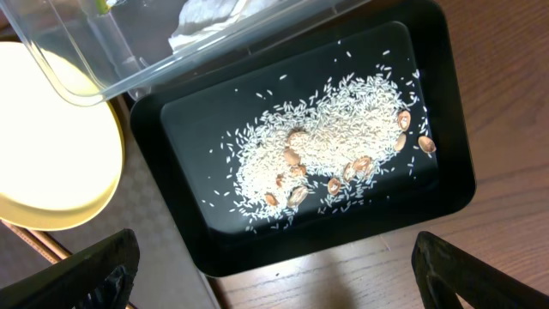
In this image, the depth of point (x=383, y=135) is roughly 27.0 centimeters.
Point (x=212, y=133) has a depth from the camera of 28.0 centimeters.
The depth of point (x=527, y=276) is 31.0 centimeters.
